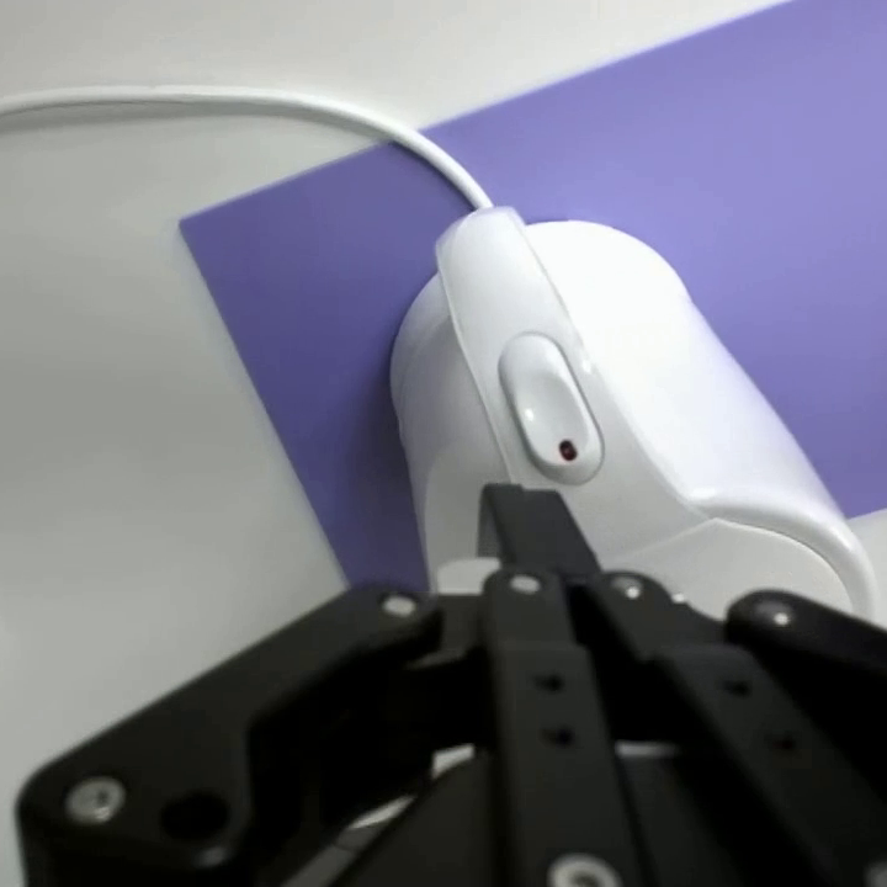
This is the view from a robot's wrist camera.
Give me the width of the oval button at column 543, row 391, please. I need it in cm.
Around 1.6 centimetres
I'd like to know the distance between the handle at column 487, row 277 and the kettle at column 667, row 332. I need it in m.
Around 0.072 metres
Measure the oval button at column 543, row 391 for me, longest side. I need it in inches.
Around 1.6 inches
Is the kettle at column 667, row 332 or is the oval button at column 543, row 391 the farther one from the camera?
The kettle
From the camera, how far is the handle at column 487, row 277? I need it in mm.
Around 245 millimetres
